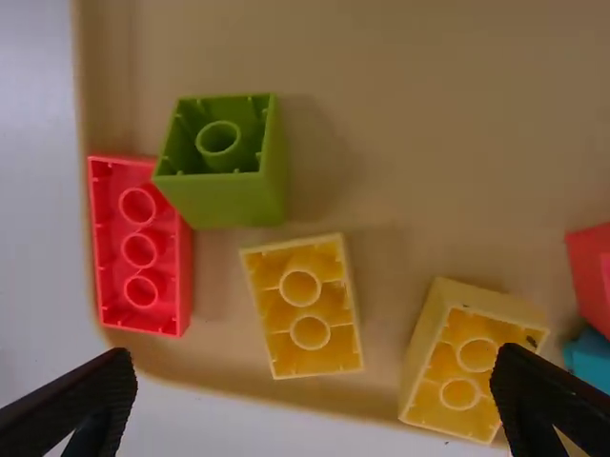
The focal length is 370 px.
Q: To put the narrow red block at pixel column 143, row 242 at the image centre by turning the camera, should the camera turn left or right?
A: left
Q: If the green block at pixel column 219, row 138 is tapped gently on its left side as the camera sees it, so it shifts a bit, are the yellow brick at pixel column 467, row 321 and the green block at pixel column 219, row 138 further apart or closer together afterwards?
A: closer together
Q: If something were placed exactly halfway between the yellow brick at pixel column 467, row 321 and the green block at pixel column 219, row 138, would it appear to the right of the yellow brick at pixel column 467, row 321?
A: no
